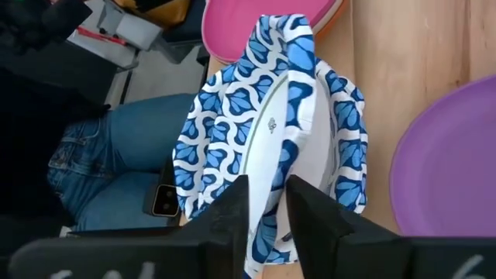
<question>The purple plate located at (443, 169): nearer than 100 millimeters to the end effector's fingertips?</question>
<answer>No</answer>
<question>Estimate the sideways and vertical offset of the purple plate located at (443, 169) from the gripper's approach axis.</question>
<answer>165 millimeters to the right; 46 millimeters down</answer>
